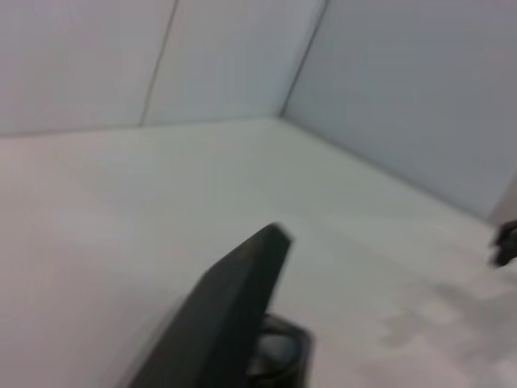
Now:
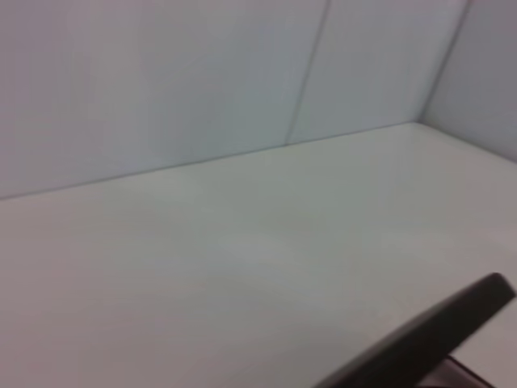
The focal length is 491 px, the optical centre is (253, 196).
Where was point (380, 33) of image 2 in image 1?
[240, 23]
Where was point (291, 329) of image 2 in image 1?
[113, 307]
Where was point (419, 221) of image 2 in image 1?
[264, 206]
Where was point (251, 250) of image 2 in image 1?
[83, 228]
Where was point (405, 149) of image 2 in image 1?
[263, 140]
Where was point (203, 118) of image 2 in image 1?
[42, 87]
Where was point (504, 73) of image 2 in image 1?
[354, 76]
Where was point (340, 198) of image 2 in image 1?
[190, 181]
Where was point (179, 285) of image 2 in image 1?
out of view
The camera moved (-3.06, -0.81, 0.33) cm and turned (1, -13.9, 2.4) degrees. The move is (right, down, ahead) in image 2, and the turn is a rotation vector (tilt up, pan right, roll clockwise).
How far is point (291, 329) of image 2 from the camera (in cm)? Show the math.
Match in image 1: (113, 307)
Lens distortion: small
Without the rotation = (113, 307) rotated by (-1, 13.9, -2.4) degrees = (240, 315)
Shift in x = 240 − 291 = -51 px
Pixels from centre = 240 − 253 = -13 px
Depth = (focal length × move right − pixels from centre × move ahead) ÷ shift = (491 × (-3.06) − (-13) × 0.33) ÷ (-51) = (-1502.46 − (-4.29)) ÷ (-51) = -1498.17 ÷ (-51) = 29.4 cm
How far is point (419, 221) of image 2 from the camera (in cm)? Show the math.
Match in image 1: (264, 206)
Lens distortion: small
Without the rotation = (264, 206) rotated by (-1, 13.9, -2.4) degrees = (387, 212)
Shift in x = 387 − 419 = -32 px
Pixels from centre = 387 − 253 = 134 px
Depth = (focal length × move right − pixels from centre × move ahead) ÷ shift = (491 × (-3.06) − 134 × 0.33) ÷ (-32) = (-1502.46 − 44.22) ÷ (-32) = -1546.68 ÷ (-32) = 48.3 cm
